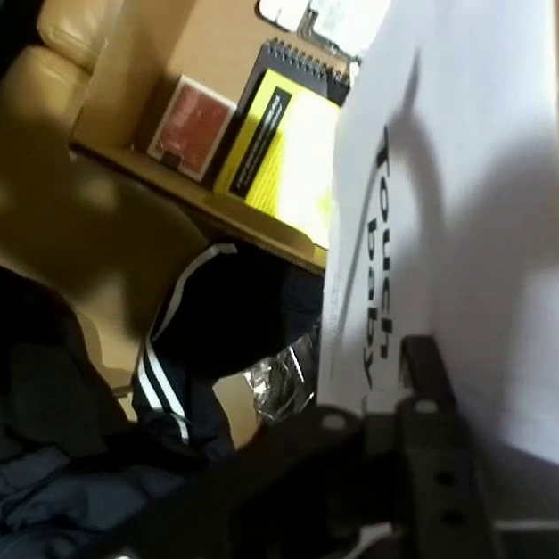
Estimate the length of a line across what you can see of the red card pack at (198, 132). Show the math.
True span ≈ 6.7 cm
Edge pixels: (163, 115), (219, 142)
Apparent span = √((219 - 163)² + (142 - 115)²) = 62 px
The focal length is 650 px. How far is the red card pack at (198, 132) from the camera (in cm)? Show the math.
Distance = focal length × true span / apparent span = 650 × 6.7 / 62 = 70.2 cm
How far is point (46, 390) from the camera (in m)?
0.596
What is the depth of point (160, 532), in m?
0.094
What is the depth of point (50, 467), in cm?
57.1
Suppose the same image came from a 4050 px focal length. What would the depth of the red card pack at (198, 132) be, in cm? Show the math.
Distance = focal length × true span / apparent span = 4050 × 6.7 / 62 = 437.7 cm
